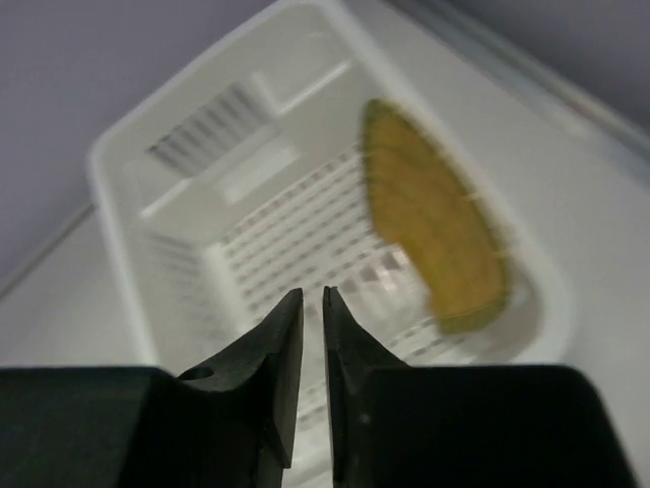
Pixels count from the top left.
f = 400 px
For the white plastic dish rack at (229, 180), what's the left/right correction for the gripper? Tell me briefly. -> 0.120 meters to the left, more or less.
How far ahead along the tool axis is the white plastic dish rack at (229, 180) from the TCP? Tell me briefly. -> Close to 0.320 meters.
